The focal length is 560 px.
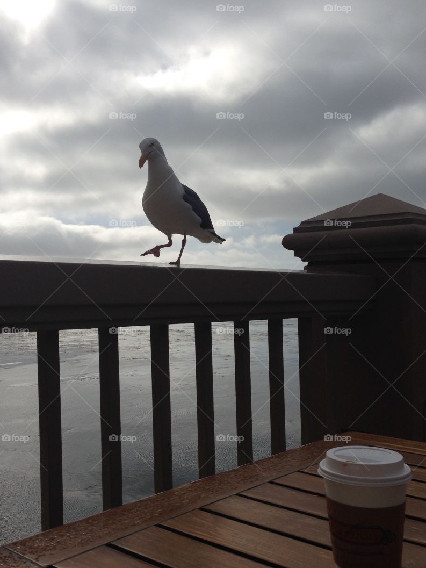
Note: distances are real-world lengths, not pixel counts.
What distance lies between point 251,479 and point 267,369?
75 cm

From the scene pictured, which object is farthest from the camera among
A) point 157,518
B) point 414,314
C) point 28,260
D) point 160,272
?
point 414,314

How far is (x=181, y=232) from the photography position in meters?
2.68

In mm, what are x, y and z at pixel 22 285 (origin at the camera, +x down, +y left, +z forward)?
(4, 378, 1109)

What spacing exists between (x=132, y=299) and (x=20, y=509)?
785 millimetres

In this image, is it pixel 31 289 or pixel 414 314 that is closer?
pixel 31 289

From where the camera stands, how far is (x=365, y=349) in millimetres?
2217

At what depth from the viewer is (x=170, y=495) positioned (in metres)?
0.99

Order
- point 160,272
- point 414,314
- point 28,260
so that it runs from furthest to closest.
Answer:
1. point 414,314
2. point 160,272
3. point 28,260

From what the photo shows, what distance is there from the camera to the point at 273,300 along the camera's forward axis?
1725mm

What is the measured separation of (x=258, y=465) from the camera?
117cm

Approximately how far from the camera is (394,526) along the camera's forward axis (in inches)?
26.2

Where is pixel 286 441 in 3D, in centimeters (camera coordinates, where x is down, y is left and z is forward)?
(55, -26, 193)

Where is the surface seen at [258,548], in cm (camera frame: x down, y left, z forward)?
(37, -6, 77)

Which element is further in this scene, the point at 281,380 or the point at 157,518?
the point at 281,380

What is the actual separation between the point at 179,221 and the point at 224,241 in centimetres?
57

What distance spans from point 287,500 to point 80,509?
3.00ft

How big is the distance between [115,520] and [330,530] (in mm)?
360

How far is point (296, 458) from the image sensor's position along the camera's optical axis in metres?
1.22

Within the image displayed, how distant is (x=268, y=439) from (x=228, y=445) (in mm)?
295

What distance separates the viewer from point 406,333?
2.13 m

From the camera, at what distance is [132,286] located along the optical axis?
133 centimetres
